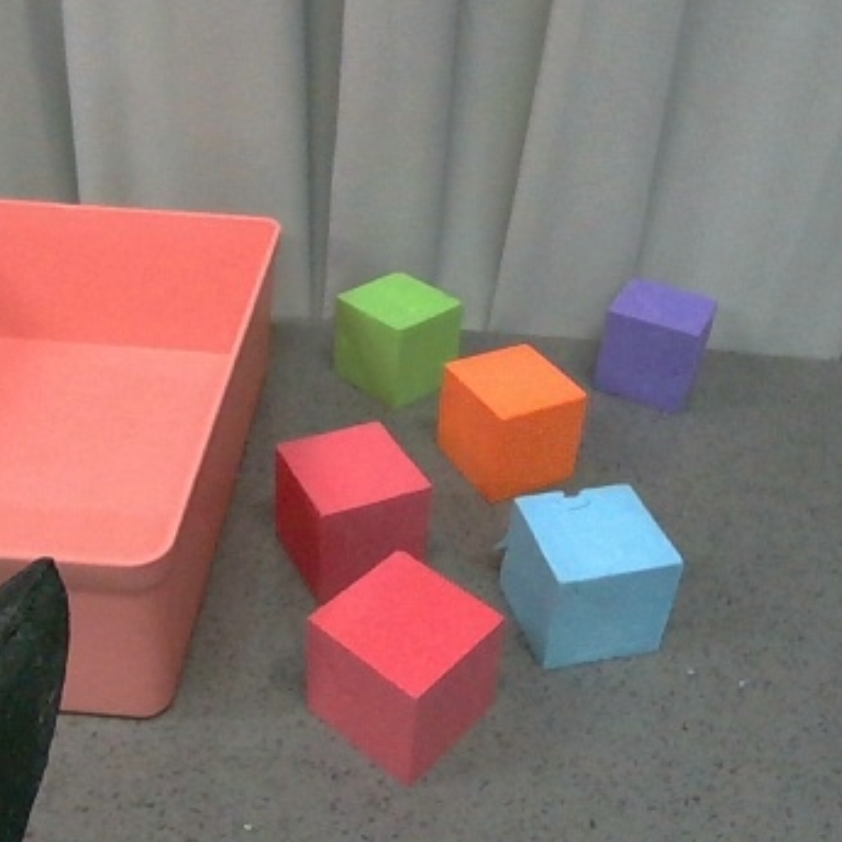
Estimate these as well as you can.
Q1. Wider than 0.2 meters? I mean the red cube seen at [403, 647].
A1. no

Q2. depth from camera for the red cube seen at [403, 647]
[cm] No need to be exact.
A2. 39

